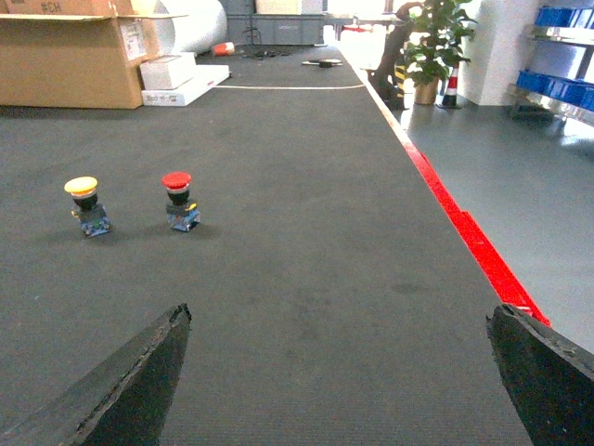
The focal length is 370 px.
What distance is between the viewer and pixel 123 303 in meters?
0.411

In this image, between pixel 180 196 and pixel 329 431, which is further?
pixel 180 196

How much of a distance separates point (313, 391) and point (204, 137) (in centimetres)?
75.3

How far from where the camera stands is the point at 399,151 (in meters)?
0.852

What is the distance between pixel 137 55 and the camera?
113.0 cm

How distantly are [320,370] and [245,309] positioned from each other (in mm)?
111

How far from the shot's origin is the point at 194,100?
48.96 inches

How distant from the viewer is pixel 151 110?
1.130 metres

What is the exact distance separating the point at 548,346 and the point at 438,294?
36.8 centimetres

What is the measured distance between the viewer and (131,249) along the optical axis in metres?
0.499

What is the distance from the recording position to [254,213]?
59.2cm

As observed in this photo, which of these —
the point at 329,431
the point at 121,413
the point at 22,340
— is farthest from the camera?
the point at 22,340

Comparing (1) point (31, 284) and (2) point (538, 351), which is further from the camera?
(1) point (31, 284)

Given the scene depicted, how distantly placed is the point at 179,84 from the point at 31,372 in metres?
1.069

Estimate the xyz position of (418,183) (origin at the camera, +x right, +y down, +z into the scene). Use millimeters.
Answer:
(216, -91, 707)

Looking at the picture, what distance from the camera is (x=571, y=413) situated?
7.5cm

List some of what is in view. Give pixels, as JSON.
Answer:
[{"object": "grey rack", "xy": [559, 105]}, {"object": "potted plant", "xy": [432, 42]}]

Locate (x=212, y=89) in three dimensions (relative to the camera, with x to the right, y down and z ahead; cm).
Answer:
(-34.5, -53.3, 139.4)
